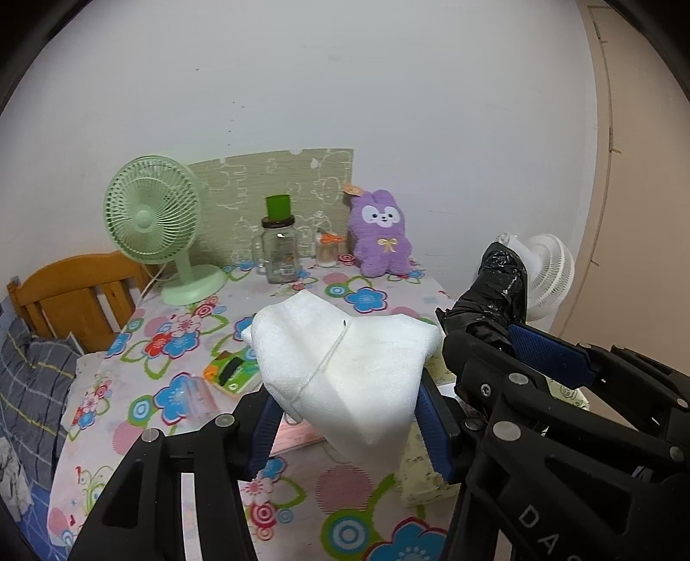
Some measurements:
distance from camera to the folded white foam sheet seen at x=345, y=371?
about 10.4 centimeters

distance from camera to the bag seen at x=496, y=298?
about 12.1 centimeters

distance from camera to the purple plush rabbit seen at x=382, y=240?
about 57.7 centimeters

distance from camera to the counter seen at x=302, y=509?
about 19.7 centimeters

distance from camera to pixel x=277, y=94?
about 46.4 centimeters

distance from camera to pixel x=544, y=233?
about 81.1 centimeters

